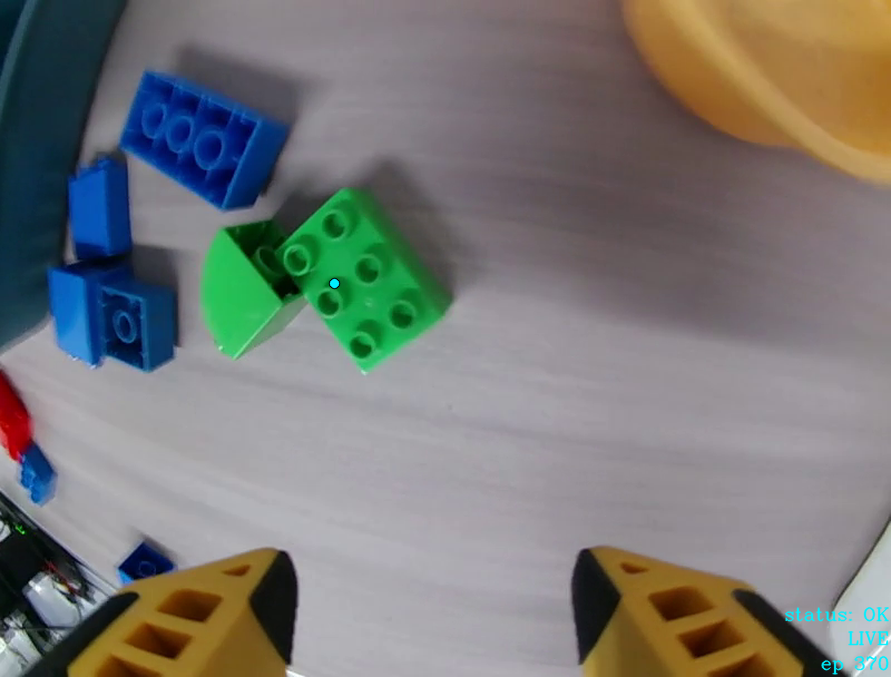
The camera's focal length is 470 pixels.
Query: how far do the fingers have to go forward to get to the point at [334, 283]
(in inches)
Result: Around 2.7 inches forward.
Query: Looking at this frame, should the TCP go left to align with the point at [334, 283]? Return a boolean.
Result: True
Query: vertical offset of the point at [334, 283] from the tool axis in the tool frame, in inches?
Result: Offset is 1.6 inches up.
